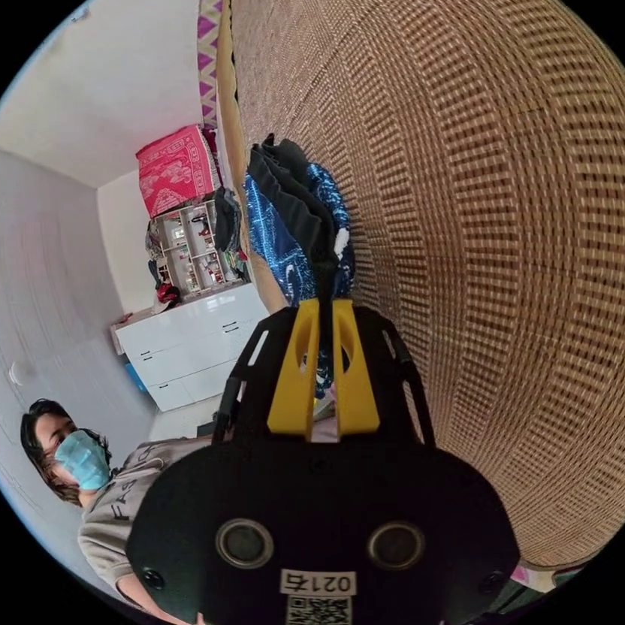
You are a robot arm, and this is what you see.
Query: Estimate the camera's range to the spot at 484,376. [cm]
Result: 10.1 cm
Query: Could you estimate how far the spot at 288,423 is from the camera? [cm]
Result: 6.3 cm
Query: I want to know how far the spot at 147,311 is from the camera. [cm]
Result: 218.0 cm
Query: I want to know how far the spot at 288,423 is from the spot at 147,311. [cm]
Result: 293.1 cm
Query: Tell me which of the spot at 230,316 and the spot at 435,290 sits nearer to the lens.
Result: the spot at 435,290
